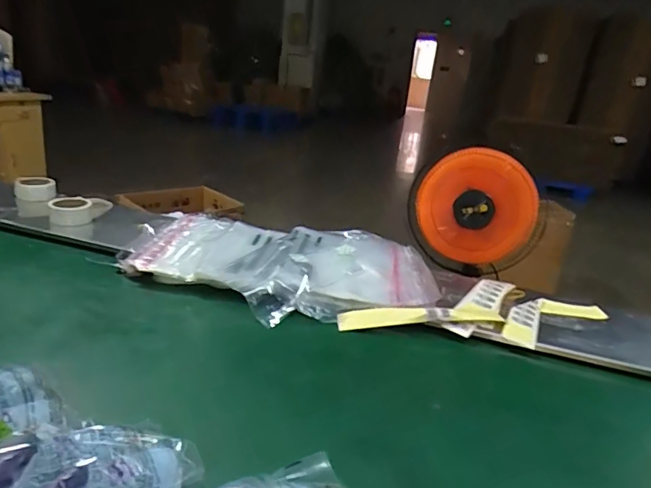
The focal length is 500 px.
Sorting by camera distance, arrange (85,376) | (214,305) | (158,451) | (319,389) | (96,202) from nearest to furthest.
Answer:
(158,451), (85,376), (319,389), (214,305), (96,202)

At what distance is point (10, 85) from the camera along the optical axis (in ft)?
7.80

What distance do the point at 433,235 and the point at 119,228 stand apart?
2.409 ft

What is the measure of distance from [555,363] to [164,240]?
79.5cm

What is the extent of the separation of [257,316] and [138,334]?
195 millimetres

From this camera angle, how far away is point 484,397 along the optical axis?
28.95 inches

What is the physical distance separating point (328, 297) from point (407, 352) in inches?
7.03

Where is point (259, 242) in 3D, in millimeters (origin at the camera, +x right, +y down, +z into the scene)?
(-144, -4, 1091)

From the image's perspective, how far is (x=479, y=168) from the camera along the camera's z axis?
3.825ft

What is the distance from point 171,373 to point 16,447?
0.30m

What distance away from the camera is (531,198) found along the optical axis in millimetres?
1095

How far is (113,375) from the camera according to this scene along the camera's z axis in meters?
0.71

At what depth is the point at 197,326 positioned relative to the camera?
0.82 m

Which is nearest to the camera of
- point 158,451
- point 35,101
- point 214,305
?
point 158,451

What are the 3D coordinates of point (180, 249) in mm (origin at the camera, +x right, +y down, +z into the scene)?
(-300, 11, 1025)

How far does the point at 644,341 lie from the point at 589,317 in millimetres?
98

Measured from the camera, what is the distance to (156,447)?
0.52 m

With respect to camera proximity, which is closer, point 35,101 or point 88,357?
point 88,357

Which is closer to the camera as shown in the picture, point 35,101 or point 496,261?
point 496,261

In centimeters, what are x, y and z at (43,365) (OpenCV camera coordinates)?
(-39.5, 17.0, 69.4)

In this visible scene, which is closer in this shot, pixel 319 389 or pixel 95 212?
pixel 319 389

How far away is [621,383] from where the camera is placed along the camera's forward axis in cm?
79.9

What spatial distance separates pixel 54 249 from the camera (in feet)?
3.46
